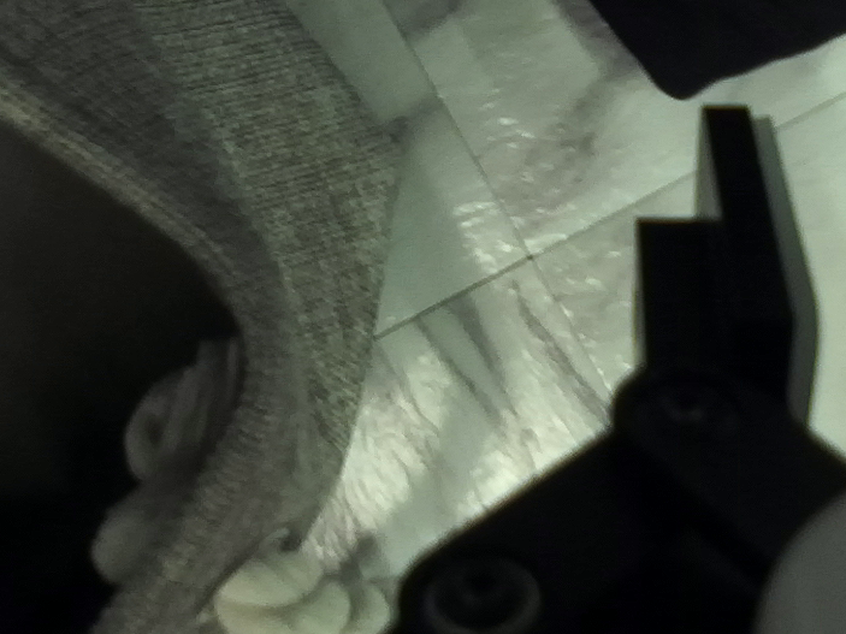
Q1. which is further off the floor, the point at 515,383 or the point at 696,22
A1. the point at 696,22

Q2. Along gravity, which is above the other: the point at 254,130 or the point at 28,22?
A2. the point at 28,22

